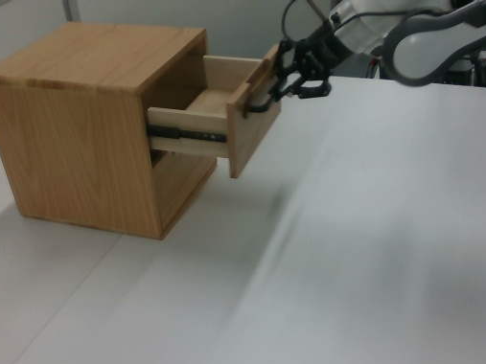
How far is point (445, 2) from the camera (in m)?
0.904
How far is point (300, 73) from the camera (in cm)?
106.5
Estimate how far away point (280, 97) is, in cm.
110.8
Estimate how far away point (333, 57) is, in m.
1.002
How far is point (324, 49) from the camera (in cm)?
99.6
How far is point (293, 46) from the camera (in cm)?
104.7
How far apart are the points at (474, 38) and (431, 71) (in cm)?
6.9
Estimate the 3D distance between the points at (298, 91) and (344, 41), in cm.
14.6
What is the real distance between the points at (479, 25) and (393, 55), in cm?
12.0
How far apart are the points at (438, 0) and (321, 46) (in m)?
0.194
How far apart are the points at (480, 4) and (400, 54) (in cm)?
12.1
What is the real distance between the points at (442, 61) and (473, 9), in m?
0.078
